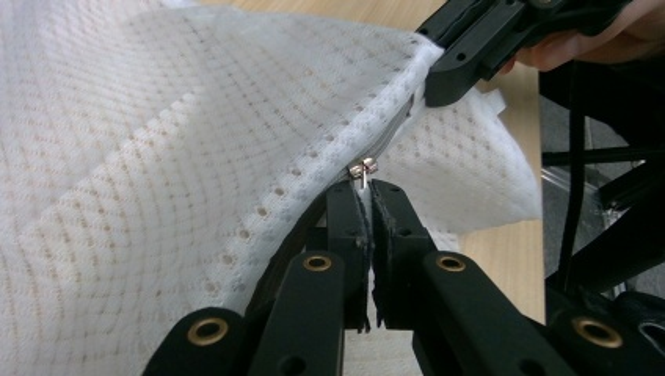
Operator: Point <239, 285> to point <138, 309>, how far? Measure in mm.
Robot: 46
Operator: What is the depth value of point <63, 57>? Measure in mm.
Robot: 158
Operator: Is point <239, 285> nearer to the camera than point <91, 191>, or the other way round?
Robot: point <239, 285>
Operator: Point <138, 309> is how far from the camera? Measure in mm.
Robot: 115
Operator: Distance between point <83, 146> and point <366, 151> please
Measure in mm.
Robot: 117
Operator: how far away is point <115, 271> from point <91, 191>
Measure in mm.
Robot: 35
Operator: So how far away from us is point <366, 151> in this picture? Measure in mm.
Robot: 111
